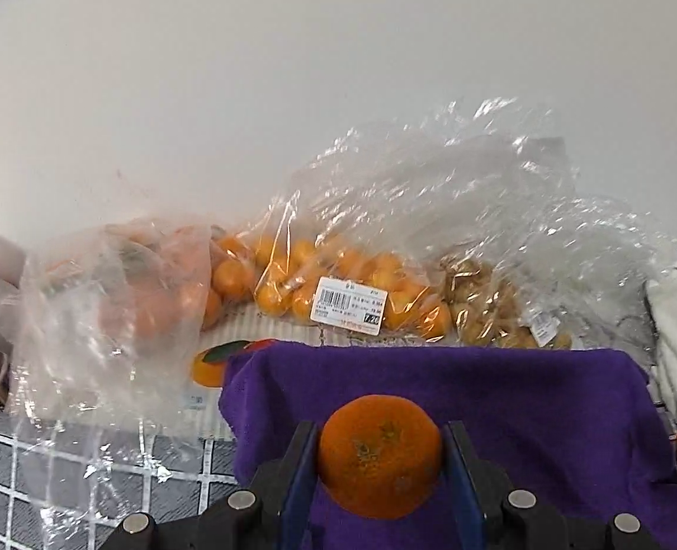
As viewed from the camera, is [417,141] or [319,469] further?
[417,141]

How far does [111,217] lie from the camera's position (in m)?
0.34

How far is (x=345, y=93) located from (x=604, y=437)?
36.6 cm

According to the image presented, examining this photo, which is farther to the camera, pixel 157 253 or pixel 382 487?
pixel 157 253

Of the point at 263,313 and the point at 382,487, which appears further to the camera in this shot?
the point at 263,313

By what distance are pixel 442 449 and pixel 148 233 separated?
280 millimetres

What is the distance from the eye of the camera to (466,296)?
310 millimetres

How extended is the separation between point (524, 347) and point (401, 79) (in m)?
0.25

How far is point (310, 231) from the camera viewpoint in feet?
1.00

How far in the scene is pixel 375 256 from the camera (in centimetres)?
31.8

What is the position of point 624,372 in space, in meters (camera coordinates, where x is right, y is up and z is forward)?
(0.258, -0.078, 0.246)

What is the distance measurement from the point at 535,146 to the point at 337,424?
32.6 centimetres

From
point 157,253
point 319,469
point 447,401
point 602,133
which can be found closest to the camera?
point 319,469

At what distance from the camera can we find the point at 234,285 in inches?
12.26

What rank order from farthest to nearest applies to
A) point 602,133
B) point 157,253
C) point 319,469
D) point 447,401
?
point 602,133
point 157,253
point 447,401
point 319,469

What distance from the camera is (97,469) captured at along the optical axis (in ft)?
0.60

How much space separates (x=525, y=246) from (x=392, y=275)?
0.13 metres

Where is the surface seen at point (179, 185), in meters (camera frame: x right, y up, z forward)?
(-0.156, 0.091, 0.327)

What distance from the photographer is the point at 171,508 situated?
0.17 metres

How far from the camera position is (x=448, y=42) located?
0.26m

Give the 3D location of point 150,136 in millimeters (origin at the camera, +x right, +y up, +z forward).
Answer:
(-178, 137, 295)

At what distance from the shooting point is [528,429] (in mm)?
232

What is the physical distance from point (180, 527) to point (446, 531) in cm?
18.0
